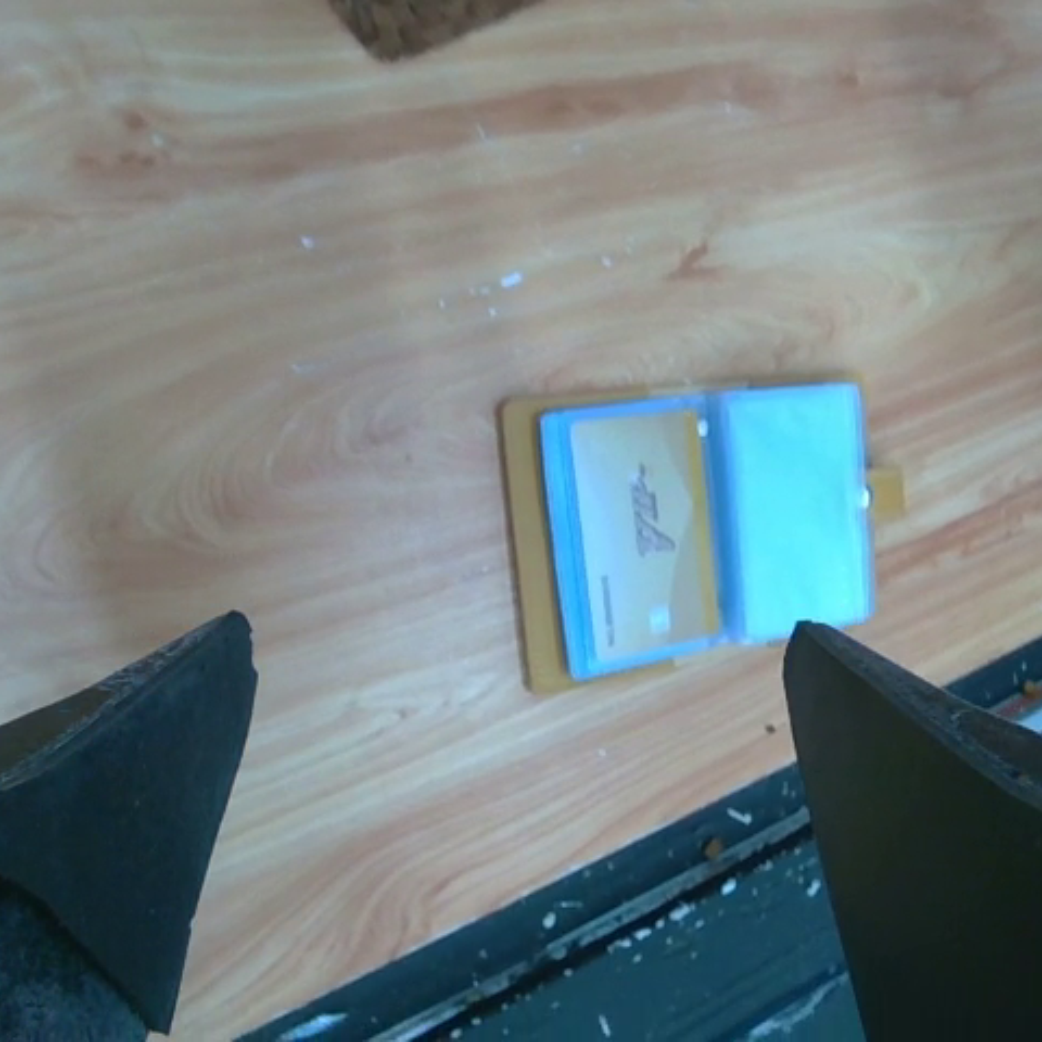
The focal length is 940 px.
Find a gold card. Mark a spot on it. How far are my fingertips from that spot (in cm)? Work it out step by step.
Where the fingertips would meet: pixel (518, 640), depth ≈ 14.9 cm
Gold card: pixel (641, 472), depth ≈ 33.7 cm
Ahead = object depth - fingertip depth = 33.7 - 14.9 = 18.8 cm
Right of the fingertips ≈ 4.2 cm
Down from the fingertips ≈ -3.8 cm
Total distance = √(ahead² + right² + down²) = √(18.8² + 4.2² + (-3.8)²) = 19.6 cm
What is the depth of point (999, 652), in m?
0.428
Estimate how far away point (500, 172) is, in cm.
32.0
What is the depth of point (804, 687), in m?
0.141
